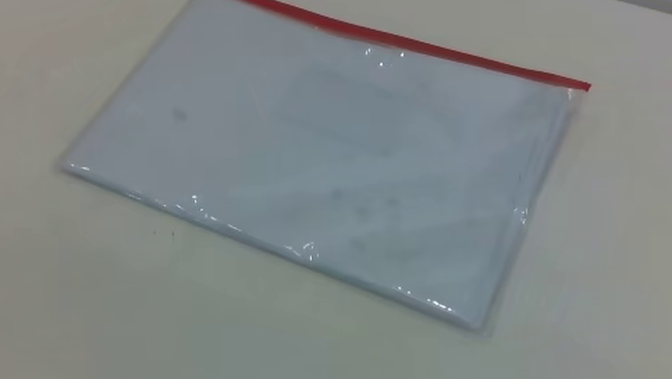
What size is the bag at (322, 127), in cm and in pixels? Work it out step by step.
True size: about 31.4 cm
Opposite edges: (145, 58), (532, 209)
Size in the image = sqrt((532 - 145)^2 + (209 - 58)^2) = 415 px
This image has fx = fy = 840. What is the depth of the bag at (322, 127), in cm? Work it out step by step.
Depth = focal length * true size / size in the image = 840 * 31.4 / 415 = 63.6 cm
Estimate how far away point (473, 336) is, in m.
0.540
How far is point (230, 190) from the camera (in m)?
0.591
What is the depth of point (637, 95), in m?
0.664
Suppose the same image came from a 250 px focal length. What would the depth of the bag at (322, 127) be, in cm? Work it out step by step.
Depth = focal length * true size / size in the image = 250 * 31.4 / 415 = 18.9 cm
